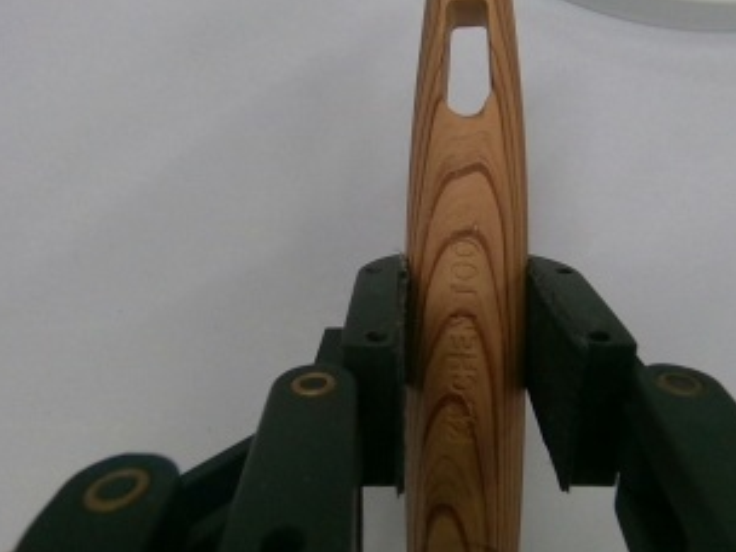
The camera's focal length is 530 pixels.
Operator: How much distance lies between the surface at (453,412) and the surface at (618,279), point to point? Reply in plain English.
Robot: It's about 73 mm.
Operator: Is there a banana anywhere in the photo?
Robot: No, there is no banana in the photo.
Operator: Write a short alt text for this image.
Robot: Gripper holding a wooden utensil handle
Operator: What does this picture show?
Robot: A dark robotic gripper holds a wood-grained handle with a slot near its end, above a plain white surface.
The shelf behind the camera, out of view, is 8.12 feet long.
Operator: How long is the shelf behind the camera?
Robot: The shelf behind the camera is 8.12 feet long.
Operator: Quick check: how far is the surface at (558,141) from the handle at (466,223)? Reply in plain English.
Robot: Best guess: 70 mm.
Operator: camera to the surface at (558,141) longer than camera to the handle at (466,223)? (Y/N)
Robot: Y
